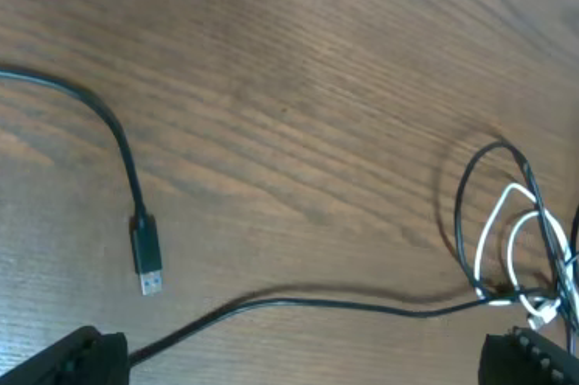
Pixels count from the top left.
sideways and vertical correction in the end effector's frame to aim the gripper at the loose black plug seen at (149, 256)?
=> Move the gripper 0.09 m left and 0.10 m down.
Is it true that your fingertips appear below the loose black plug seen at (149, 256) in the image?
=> Yes.
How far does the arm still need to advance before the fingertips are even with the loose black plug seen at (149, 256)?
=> Roughly 0.18 m ahead of the tips.
